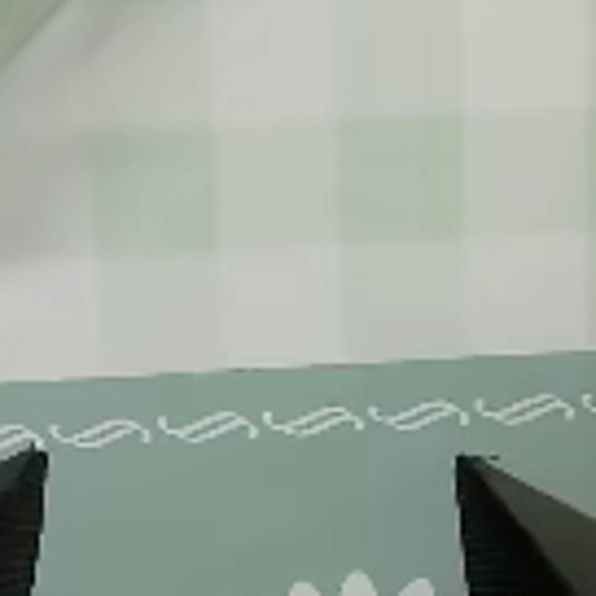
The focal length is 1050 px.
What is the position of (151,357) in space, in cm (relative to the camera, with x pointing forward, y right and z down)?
(33.6, -4.7, 1.9)

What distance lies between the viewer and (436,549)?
1.141ft

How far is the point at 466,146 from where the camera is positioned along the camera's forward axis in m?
0.331

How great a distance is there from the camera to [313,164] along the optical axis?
1.083 feet

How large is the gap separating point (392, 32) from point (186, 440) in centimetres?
14.4

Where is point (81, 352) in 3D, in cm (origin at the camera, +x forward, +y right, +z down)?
(33.4, -6.9, 1.8)

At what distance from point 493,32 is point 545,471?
14.1 centimetres

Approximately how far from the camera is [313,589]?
34.7cm

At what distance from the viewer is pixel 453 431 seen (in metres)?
0.343

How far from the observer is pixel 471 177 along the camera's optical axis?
0.333 meters

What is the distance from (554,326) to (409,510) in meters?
0.076

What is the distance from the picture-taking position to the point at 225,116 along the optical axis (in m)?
0.327

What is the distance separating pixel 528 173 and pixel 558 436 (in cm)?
8.6

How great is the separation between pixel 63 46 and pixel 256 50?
0.193 ft

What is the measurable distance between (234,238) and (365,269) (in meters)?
0.043

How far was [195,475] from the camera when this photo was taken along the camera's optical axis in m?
0.341

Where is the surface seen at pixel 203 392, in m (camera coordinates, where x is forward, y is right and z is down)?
(0.338, -0.030, 0.030)

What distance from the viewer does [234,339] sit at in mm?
336
